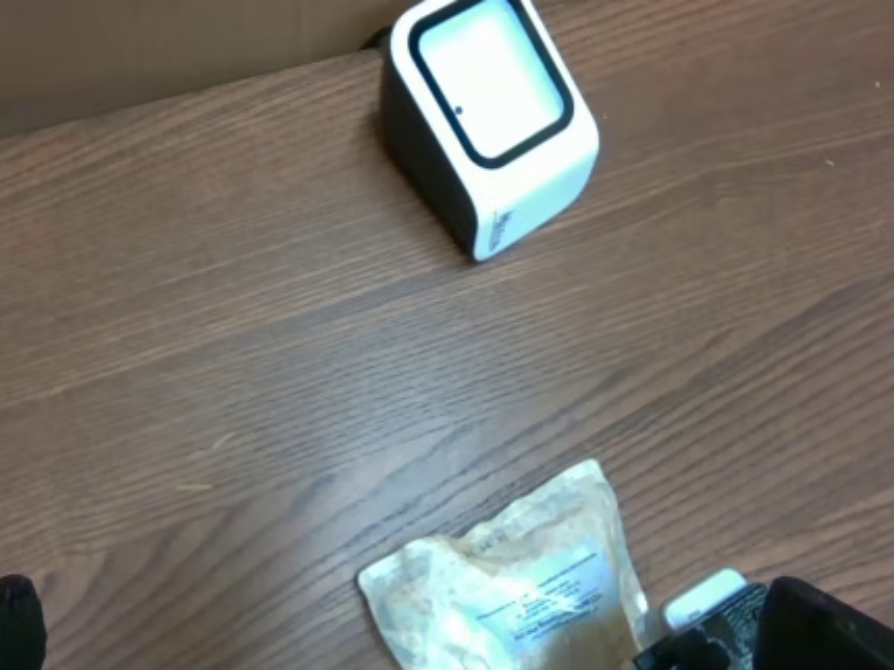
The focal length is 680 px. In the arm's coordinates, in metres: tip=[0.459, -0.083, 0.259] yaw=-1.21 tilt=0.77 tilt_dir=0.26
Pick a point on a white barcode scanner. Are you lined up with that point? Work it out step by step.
White barcode scanner: pixel (491, 134)
Where the gripper would land if it went straight down: (336, 599)
Offset right in the picture ≈ 0.070 m
Offset up in the picture ≈ 0.232 m
Picture right, in the arm's axes = (cos(yaw), sin(yaw)) = (cos(-1.21), sin(-1.21)) = (0.353, -0.936)
Picture up, in the arm's axes = (-sin(yaw), cos(yaw)) = (0.936, 0.353)
Move = offset right × picture right + offset up × picture up = 0.070 × (0.353, -0.936) + 0.232 × (0.936, 0.353) = (0.242, 0.016) m
Target = tip + move = (0.459, -0.083) + (0.242, 0.016) = (0.701, -0.067) m
Distance to move = √(0.242² + 0.016²) = 0.243 m
Lined up (within 0.02 m)? 0.243 ≥ 0.02, so no
